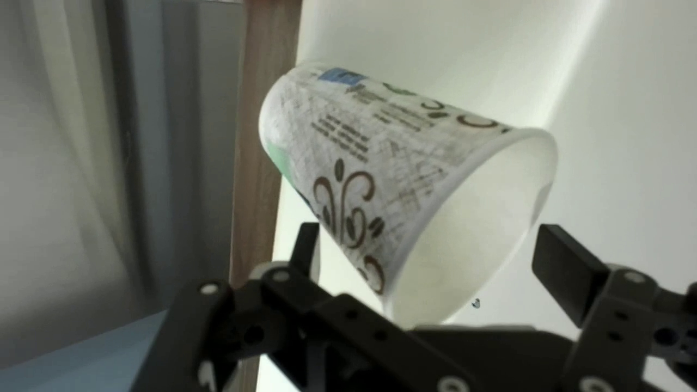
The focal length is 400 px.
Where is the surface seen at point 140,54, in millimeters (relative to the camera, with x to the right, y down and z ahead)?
(-270, -184, 512)

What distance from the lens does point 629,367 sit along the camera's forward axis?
0.241 feet

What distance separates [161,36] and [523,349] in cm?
57.0

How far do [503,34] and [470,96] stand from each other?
51mm

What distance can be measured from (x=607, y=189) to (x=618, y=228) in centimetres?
4.2

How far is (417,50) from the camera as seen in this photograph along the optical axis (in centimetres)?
25.1

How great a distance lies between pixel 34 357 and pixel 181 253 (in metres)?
0.284

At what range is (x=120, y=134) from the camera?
544 mm

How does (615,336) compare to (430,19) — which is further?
(430,19)

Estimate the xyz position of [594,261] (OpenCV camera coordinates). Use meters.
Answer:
(0.078, 0.020, 0.128)

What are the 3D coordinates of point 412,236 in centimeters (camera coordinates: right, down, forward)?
(1.8, 1.1, 11.9)

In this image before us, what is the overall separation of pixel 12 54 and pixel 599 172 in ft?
2.068

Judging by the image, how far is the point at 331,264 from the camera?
31.4 cm

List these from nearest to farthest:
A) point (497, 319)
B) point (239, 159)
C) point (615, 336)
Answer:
point (615, 336) < point (239, 159) < point (497, 319)

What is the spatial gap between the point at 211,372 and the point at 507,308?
1.631ft

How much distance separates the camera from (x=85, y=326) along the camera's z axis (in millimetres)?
492

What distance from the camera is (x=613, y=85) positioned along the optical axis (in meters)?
0.385

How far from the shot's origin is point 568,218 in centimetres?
44.3

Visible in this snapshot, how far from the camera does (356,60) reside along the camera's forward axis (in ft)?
0.725

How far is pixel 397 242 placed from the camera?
12.3 cm

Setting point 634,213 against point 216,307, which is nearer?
point 216,307

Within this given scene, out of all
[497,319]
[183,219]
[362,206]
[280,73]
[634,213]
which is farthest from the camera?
[183,219]

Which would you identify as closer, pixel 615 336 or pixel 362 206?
pixel 615 336
